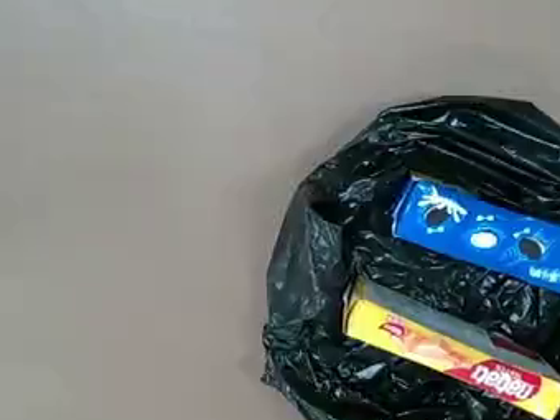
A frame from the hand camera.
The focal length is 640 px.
Query: Is the camera more than 25 centimetres away from pixel <394, 298>?
Result: Yes.
Query: Could you estimate how far pixel <149, 162> is from the camera? Tell me briefly.
Result: Looks like 59.6 centimetres.
Query: Tell me how far into the scene pixel <134, 121> sits, measured from the camera. Tell me briefly.
Result: Close to 59.0 centimetres.
Query: How far does the camera sit from pixel <135, 249>? Answer in a sentence.
Result: I'd estimate 61.3 centimetres.
Query: For this image, determine the depth of pixel <272, 50>. Answer in a sentence.
Result: That's 56.6 centimetres.
Query: Length of the straight line joining pixel <391, 292> and pixel <135, 249>? Tell me briefly.
Result: Approximately 23.9 centimetres.
Query: how far away is pixel <134, 121> from pixel <149, 162>
Answer in a sentence.
Result: I get 3.7 centimetres.
